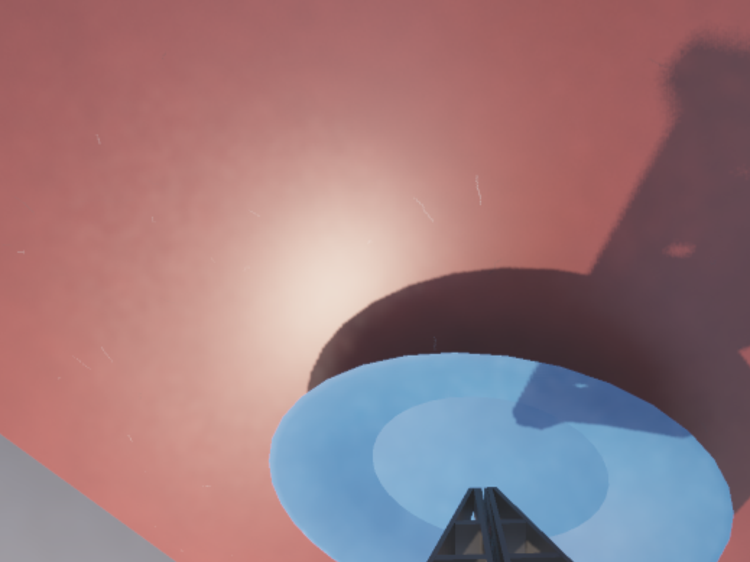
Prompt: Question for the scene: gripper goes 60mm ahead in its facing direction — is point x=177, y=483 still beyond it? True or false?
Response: true

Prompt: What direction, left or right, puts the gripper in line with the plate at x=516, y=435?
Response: right

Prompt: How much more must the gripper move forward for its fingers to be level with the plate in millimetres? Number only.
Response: 18

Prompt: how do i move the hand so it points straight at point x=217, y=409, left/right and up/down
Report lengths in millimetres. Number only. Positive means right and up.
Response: -111, 10

